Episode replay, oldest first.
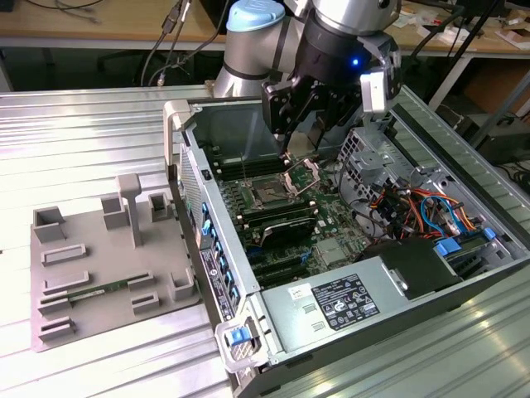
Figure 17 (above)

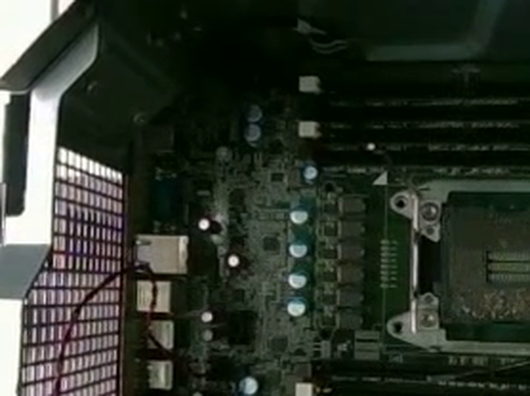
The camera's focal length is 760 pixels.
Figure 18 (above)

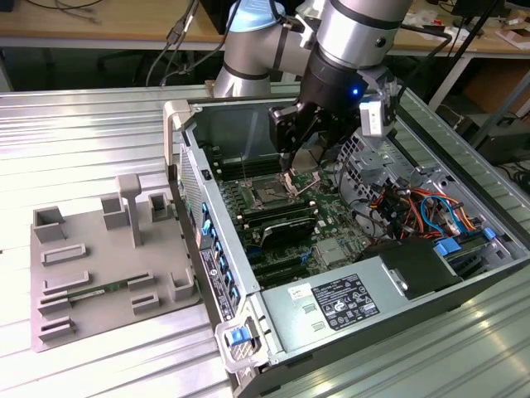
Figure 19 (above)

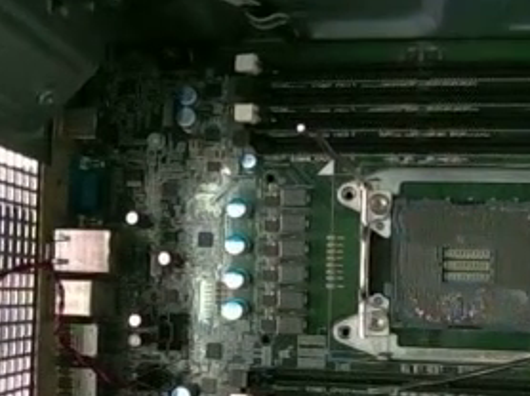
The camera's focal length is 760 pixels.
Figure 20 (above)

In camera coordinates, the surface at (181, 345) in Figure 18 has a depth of 0.283 meters.
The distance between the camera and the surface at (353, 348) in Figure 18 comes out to 0.276 meters.
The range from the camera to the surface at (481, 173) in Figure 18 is 0.276 meters.
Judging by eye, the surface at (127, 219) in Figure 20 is 0.266 meters from the camera.
